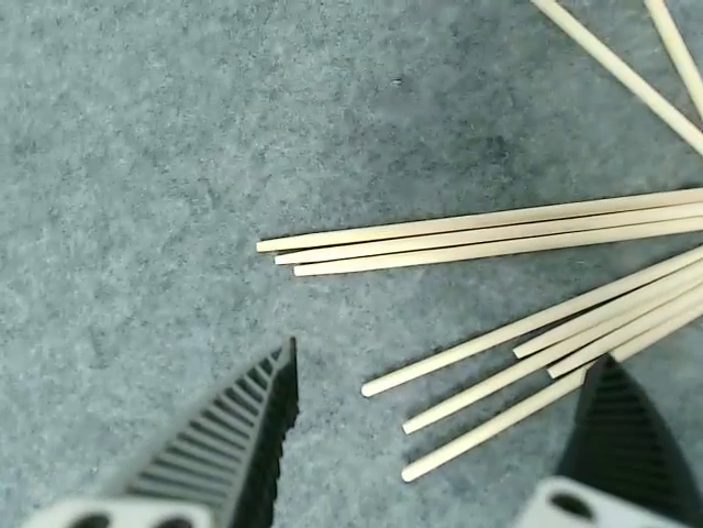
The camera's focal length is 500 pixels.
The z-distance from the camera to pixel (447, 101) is 7.3 inches.
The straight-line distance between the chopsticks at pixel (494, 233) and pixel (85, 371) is 7.1 inches.
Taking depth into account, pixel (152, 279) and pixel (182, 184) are 1.6 inches apart.
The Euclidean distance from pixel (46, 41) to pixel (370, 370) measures 7.1 inches.
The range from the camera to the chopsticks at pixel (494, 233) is 7.5 inches.
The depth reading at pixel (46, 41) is 7.6 inches.
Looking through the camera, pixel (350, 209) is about 7.7 inches away.
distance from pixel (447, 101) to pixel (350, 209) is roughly 2.1 inches
